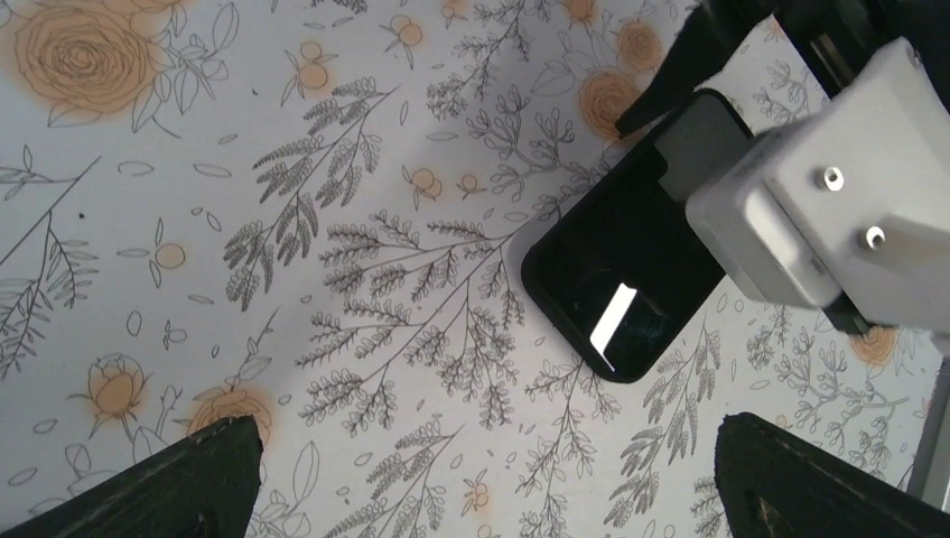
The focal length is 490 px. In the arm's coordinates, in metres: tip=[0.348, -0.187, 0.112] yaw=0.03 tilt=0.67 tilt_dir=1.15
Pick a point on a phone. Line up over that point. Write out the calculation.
Phone: at (622, 271)
Where the gripper would land: (402, 395)
Gap right in the image ≈ 0.097 m
Gap up in the image ≈ 0.051 m
Image right, in the arm's axes = (cos(yaw), sin(yaw)) = (cos(0.03), sin(0.03)) = (1.000, 0.030)
Image up, in the arm's axes = (-sin(yaw), cos(yaw)) = (-0.030, 1.000)
Move = gap right * image right + gap up * image up = 0.097 * (1.000, 0.030) + 0.051 * (-0.030, 1.000) = (0.095, 0.054) m
New position = tip + move = (0.348, -0.187) + (0.095, 0.054) = (0.443, -0.133) m
Length of the move = sqrt(0.095^2 + 0.054^2) = 0.109 m
Already lined up (within 0.02 m)? 0.109 >= 0.02, so no
